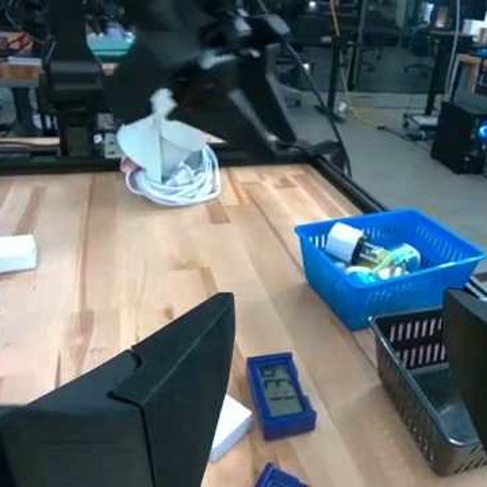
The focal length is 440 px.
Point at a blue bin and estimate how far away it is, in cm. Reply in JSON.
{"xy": [357, 299], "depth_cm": 36.5}
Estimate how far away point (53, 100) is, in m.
0.58
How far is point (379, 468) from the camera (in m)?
0.27
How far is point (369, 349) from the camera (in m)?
0.37
